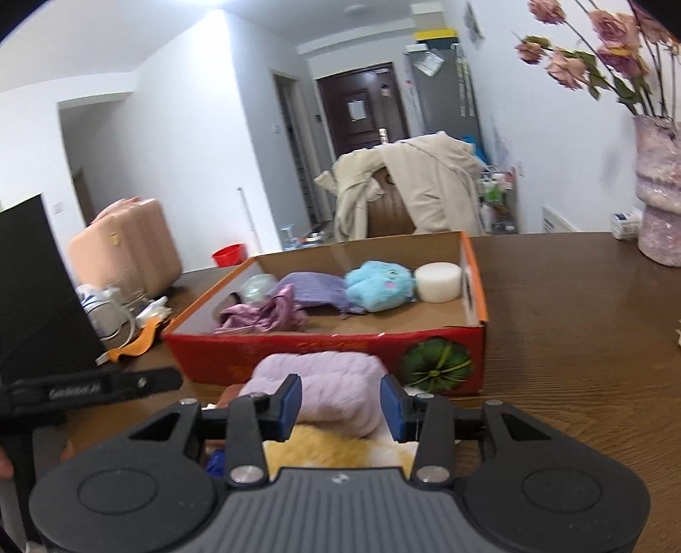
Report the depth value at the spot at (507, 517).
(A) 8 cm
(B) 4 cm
B
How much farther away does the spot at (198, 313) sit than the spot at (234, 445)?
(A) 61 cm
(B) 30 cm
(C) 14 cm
B
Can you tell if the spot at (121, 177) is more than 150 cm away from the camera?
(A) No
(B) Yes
B
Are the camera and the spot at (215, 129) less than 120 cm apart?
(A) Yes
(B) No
B
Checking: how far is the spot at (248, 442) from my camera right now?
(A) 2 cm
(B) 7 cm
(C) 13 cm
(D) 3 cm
B
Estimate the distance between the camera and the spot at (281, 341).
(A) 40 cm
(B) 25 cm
B
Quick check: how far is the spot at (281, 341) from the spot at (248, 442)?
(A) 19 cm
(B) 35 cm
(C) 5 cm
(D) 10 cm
A
